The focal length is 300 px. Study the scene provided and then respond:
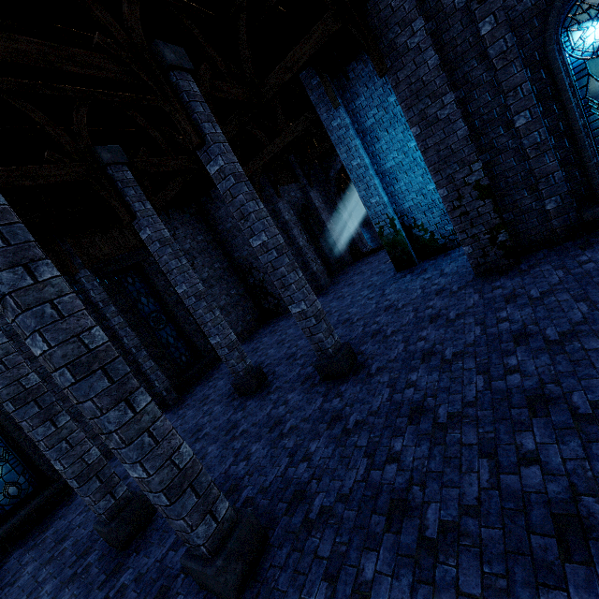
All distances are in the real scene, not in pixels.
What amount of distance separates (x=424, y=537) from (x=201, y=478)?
2445 mm

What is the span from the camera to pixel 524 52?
5.95 meters

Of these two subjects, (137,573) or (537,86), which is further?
(537,86)

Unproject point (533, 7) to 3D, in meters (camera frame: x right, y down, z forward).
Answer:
(4.41, -5.51, 5.66)

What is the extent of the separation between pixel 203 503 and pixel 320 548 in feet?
4.66

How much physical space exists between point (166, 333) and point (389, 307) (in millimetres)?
9040

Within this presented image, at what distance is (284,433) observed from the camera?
19.0 ft

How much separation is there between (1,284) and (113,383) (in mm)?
1336

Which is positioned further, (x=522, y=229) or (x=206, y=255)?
(x=206, y=255)

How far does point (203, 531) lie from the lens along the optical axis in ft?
11.0

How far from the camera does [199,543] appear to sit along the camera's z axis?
3.33 m

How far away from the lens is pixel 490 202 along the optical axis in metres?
6.82

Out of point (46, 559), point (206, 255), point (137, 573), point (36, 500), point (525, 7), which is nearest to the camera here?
point (137, 573)

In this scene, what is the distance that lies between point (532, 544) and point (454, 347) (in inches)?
131

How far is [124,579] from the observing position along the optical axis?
4516 mm

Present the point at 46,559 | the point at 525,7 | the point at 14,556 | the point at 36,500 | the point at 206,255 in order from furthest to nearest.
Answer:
the point at 206,255
the point at 36,500
the point at 14,556
the point at 46,559
the point at 525,7

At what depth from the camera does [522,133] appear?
641 centimetres

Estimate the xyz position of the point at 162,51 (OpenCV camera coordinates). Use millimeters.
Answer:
(-2402, -4336, 5246)

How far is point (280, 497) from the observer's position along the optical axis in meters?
4.38

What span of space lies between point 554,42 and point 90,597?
482 inches

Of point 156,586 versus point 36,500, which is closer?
point 156,586

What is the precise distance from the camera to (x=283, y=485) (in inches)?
180

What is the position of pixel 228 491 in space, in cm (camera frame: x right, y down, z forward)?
(-120, 327, 510)
